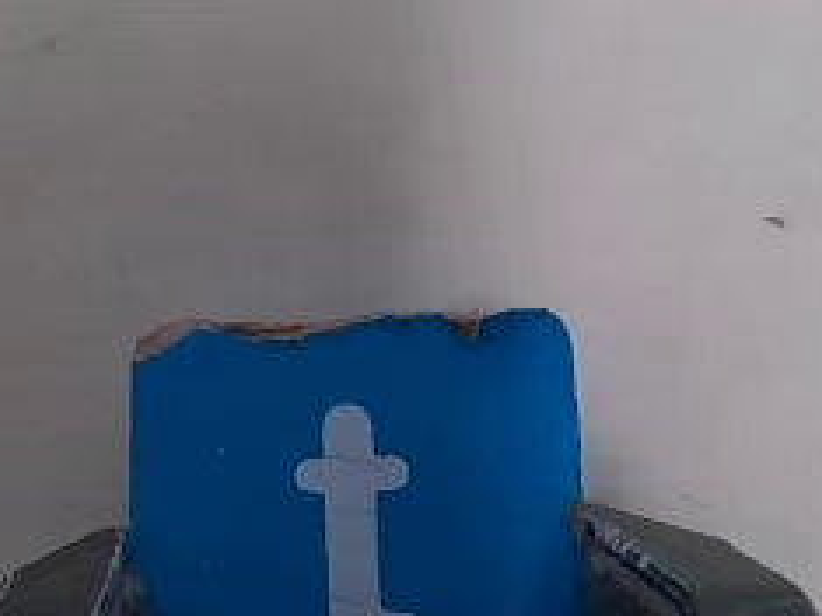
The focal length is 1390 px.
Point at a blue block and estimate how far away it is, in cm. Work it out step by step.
Position in the image: (351, 491)
Opposite edges: (131, 553), (571, 532)
Size in pixels = √((571 − 131)² + (553 − 532)²) = 441 px
Physical size ≈ 3.0 cm
Depth = focal length × physical size ÷ size in pixels = 1390 × 3.0 ÷ 441 = 9.5 cm
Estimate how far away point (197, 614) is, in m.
0.10
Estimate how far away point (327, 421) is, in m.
0.10
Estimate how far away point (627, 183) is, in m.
0.12
